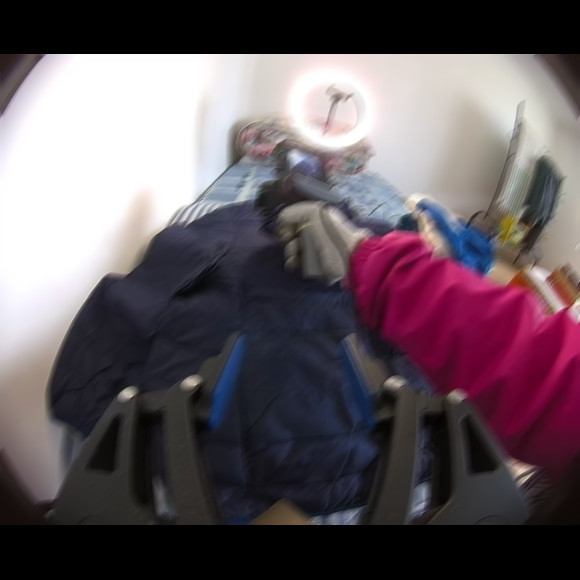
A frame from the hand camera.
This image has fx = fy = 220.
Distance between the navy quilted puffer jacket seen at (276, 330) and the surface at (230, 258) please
18.4 centimeters

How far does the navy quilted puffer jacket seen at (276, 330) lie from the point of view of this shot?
31.7 centimeters

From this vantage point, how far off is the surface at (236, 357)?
10.6 centimeters

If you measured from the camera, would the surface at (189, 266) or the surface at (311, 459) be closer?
the surface at (311, 459)

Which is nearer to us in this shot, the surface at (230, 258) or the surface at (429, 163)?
the surface at (230, 258)

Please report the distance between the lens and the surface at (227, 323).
29.4 centimeters

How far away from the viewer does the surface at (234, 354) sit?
10.3 centimeters

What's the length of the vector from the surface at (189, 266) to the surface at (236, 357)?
27.8 centimeters

